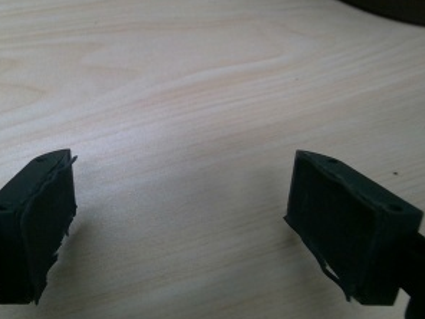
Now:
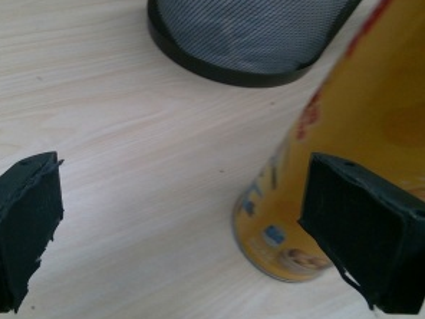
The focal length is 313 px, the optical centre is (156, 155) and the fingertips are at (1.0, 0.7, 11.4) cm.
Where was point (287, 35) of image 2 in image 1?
out of view
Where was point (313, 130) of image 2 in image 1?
out of view
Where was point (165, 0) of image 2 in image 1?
out of view
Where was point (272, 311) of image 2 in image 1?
out of view
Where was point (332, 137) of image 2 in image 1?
out of view
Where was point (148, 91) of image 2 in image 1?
[259, 20]
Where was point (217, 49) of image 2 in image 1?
out of view
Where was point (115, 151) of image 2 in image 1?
[203, 116]
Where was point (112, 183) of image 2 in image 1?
[196, 172]
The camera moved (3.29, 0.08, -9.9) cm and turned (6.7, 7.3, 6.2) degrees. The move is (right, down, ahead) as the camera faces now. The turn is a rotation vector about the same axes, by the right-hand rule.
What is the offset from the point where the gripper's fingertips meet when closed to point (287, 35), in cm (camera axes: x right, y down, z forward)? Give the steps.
Match in image 1: out of view, so can't triangulate
Depth by eye ≈ 25.8 cm
Right of the camera = (x - centre x) × depth / focal length = (287 - 156) × 25.8 / 313 = 10.8 cm
Down from the camera = (y - centre y) × depth / focal length = (35 - 155) × 25.8 / 313 = -9.9 cm
From the fingertips = (right, down, depth) - fingertips = (10.8, -9.9, 25.8) - (1.0, 0.7, 11.4) = (9.8, -10.6, 14.4) cm
If I closed now, would that point be between the fingertips? no
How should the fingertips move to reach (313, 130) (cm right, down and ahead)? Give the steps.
Match in image 1: out of view, so can't triangulate
Depth by eye ≈ 12.6 cm
Right of the camera = (x - centre x) × depth / focal length = (313 - 156) × 12.6 / 313 = 6.3 cm
Down from the camera = (y - centre y) × depth / focal length = (130 - 155) × 12.6 / 313 = -1.0 cm
From the fingertips = (right, down, depth) - fingertips = (6.3, -1.0, 12.6) - (1.0, 0.7, 11.4) = (5.3, -1.7, 1.2) cm
If I closed now, would that point be between the fingertips? no
